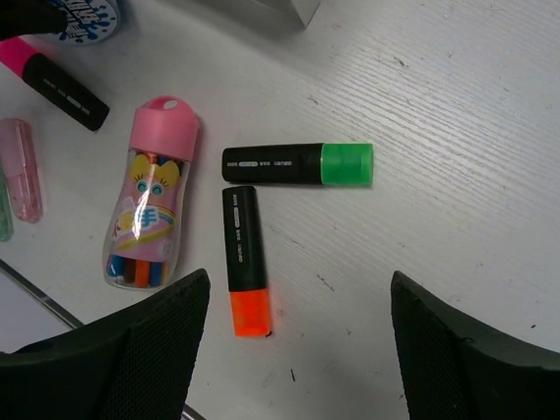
- Sideways, where's the orange-capped marker at pixel (241, 217) compared to the fingertips, in cm?
= left 4.5
- Give me the side offset to the green marker at pixel (309, 163), measured from the fingertips. Give it in cm.
= right 0.2
- Let me know the depth of the orange-capped marker at pixel (241, 217). Give it in cm. Digits only.
= 26.7
- Teleop check — nudging the hand 6 cm forward, would it still be short of the green marker at pixel (309, 163)? Answer yes or no.
= yes
